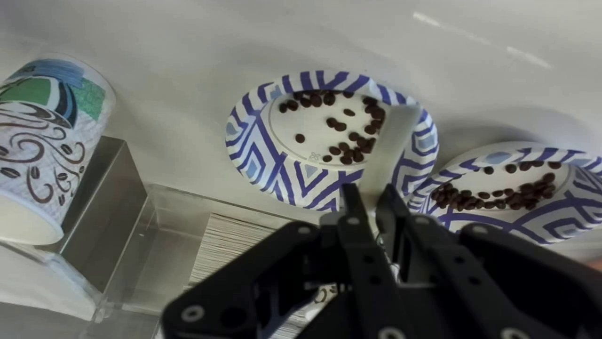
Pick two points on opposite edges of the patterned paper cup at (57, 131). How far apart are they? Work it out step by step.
Real size ≈ 13.2 cm
Opposite edges: (57, 54), (57, 240)
Apparent size = 240 - 54 = 186 px
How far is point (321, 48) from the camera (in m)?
0.220
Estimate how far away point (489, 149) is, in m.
0.243
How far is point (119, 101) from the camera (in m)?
0.283
